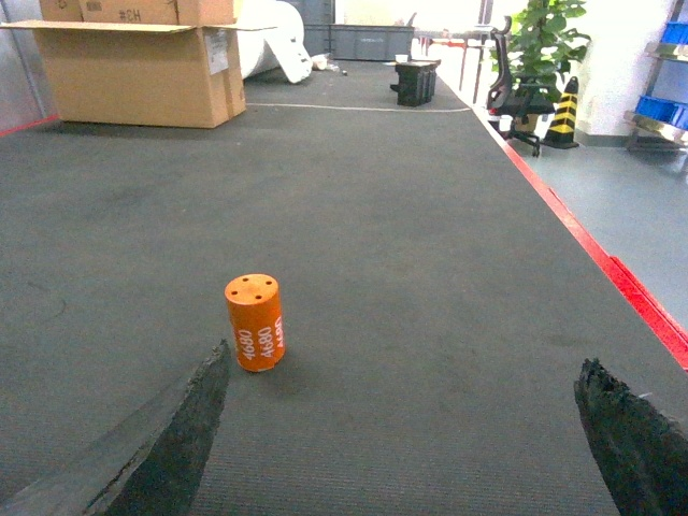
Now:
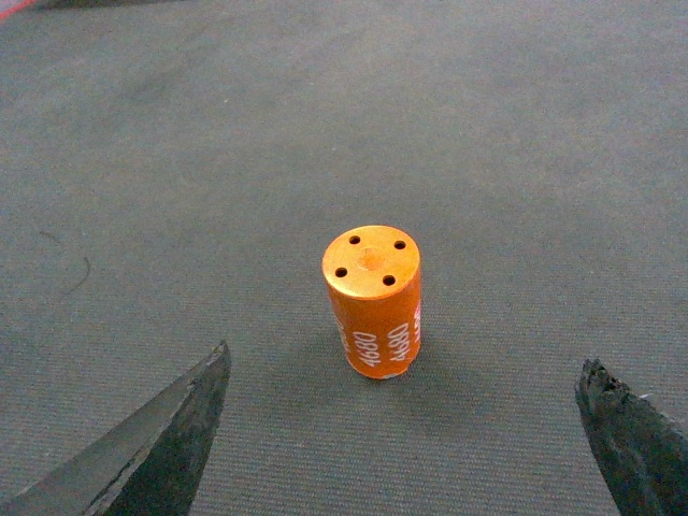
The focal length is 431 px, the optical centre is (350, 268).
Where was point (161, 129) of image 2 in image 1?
[131, 224]
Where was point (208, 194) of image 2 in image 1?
[160, 267]
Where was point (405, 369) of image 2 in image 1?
[272, 366]
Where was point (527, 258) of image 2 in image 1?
[360, 313]
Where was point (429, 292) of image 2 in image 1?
[296, 328]
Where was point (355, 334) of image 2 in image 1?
[240, 332]
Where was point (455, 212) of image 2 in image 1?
[324, 287]
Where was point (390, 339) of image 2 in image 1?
[260, 336]
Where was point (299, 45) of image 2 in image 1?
[244, 179]
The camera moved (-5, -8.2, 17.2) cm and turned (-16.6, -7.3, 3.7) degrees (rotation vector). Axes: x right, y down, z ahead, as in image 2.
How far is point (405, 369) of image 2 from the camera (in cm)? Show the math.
Same point in image 1: (272, 366)
Lens distortion: small
Corrected for the turn = (272, 366) rotated by (16.6, 7.3, -3.7) degrees = (331, 242)
Parallax in y = 242 - 369 = -127 px
Pixels from centre = 242 - 268 = -26 px
Depth = (focal length * move down - pixels from centre * move ahead) / parallax = (431 * (-8.2) - (-26) * 17.2) / (-127) = (-3534.2 - (-447.2)) / (-127) = -3087 / (-127) = 24.3 cm
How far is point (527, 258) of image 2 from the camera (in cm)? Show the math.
Same point in image 1: (360, 313)
Lens distortion: small
Corrected for the turn = (360, 313) rotated by (16.6, 7.3, -3.7) degrees = (415, 184)
Parallax in x = 415 - 527 = -112 px
Pixels from centre = 415 - 350 = 65 px
Depth = (focal length * move right - pixels from centre * move ahead) / parallax = (431 * (-5) - 65 * 17.2) / (-112) = (-2155 - 1118) / (-112) = -3273 / (-112) = 29.2 cm
